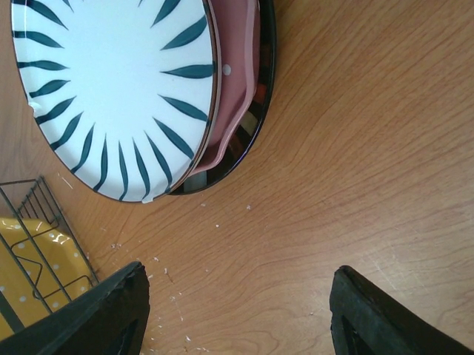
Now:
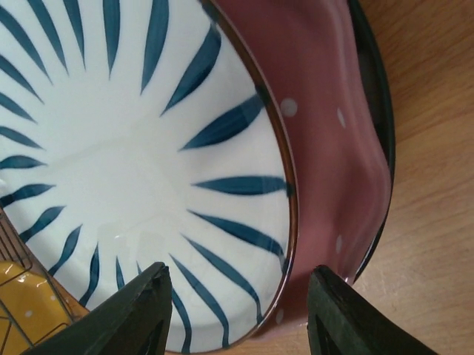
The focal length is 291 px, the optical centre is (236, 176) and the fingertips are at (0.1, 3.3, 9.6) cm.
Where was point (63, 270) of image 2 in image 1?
[82, 169]
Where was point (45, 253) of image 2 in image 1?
[69, 157]
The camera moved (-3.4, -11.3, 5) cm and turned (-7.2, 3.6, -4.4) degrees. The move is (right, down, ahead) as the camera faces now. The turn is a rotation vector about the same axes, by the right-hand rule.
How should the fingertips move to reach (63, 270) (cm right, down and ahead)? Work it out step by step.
Match in image 1: (82, 169)
Lens distortion: small
With the camera's turn undone = (82, 169) rotated by (7.2, -3.6, 4.4) degrees = (58, 118)
Shift in y = 118 - 270 = -152 px
Pixels from centre = 118 - 176 = -58 px
Depth = (focal length · move down - pixels from centre · move ahead) / shift = (291 · (-11.3) - (-58) · 5) / (-152) = (-3288.3 - (-290)) / (-152) = -2998.3 / (-152) = 19.7 cm
Right of the camera ≈ -11.9 cm
Down from the camera ≈ 6.5 cm
Offset = (right, down, depth) - fingertips = (-11.9, 6.5, 19.7) - (0.1, 3.3, 9.6) = (-12.0, 3.2, 10.1) cm
Between the fingers? no
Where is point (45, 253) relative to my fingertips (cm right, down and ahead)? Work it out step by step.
Match in image 1: (69, 157)
Lens distortion: small
With the camera's turn undone = (69, 157) rotated by (7.2, -3.6, 4.4) degrees = (44, 104)
Shift in y = 104 - 253 = -149 px
Pixels from centre = 104 - 176 = -72 px
Depth = (focal length · move down - pixels from centre · move ahead) / shift = (291 · (-11.3) - (-72) · 5) / (-149) = (-3288.3 - (-360)) / (-149) = -2928.3 / (-149) = 19.7 cm
Right of the camera ≈ -13.1 cm
Down from the camera ≈ 5.3 cm
Offset = (right, down, depth) - fingertips = (-13.1, 5.3, 19.7) - (0.1, 3.3, 9.6) = (-13.2, 2.0, 10.1) cm
Between the fingers? no
